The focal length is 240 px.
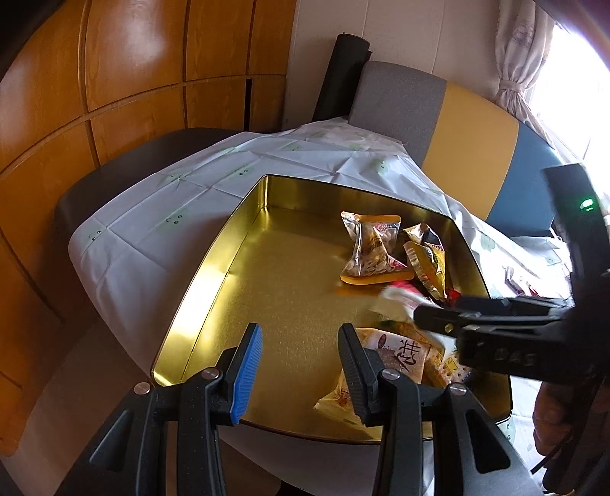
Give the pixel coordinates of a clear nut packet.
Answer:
(370, 248)

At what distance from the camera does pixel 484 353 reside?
8.0 cm

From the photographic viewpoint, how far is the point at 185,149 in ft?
1.610

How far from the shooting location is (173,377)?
0.141 metres

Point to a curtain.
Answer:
(519, 53)

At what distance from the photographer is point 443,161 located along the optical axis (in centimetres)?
77.9

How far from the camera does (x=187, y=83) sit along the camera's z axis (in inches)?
23.13

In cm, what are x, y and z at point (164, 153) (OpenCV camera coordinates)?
(-34.1, -28.5, 47.4)

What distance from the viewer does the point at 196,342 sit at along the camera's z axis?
183mm

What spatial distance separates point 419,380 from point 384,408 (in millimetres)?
105

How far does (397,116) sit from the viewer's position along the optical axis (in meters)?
0.776

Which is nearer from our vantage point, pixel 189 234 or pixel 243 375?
pixel 243 375

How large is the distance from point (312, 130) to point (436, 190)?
1.415 ft

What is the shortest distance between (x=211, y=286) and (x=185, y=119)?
32.70 inches

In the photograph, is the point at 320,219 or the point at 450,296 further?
the point at 320,219

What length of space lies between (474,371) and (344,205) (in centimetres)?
25.4

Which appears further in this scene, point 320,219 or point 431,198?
point 431,198

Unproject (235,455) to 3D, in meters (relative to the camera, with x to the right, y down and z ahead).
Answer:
(-0.048, 0.142, 0.129)

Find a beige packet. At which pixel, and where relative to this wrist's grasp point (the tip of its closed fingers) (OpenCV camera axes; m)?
(397, 355), offset (0.074, 0.032, 0.027)

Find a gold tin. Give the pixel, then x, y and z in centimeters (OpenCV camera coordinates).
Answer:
(243, 214), at (-6.3, -5.8, 25.4)

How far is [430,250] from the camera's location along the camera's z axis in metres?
0.228
